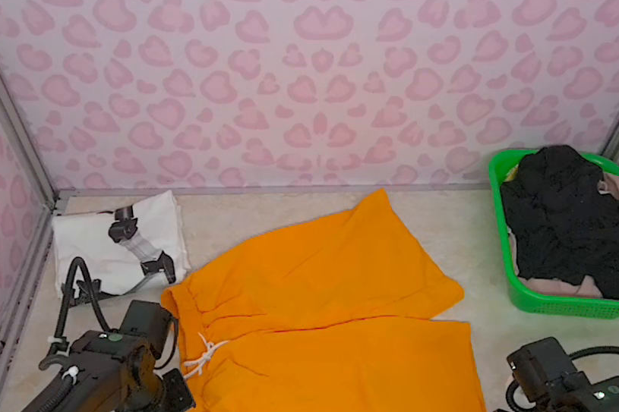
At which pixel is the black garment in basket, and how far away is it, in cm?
(566, 229), 102.0 cm
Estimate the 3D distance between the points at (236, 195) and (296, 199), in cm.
13.1
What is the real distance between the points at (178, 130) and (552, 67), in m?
0.724
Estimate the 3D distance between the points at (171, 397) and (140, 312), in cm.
13.0
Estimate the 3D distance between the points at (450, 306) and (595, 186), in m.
0.353
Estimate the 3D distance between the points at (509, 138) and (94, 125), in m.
0.847
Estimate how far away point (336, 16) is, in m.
0.978
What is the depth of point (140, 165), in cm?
121.6
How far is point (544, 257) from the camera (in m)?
1.020
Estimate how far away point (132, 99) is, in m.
1.094
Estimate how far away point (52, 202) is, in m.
1.258
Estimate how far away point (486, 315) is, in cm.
103.7
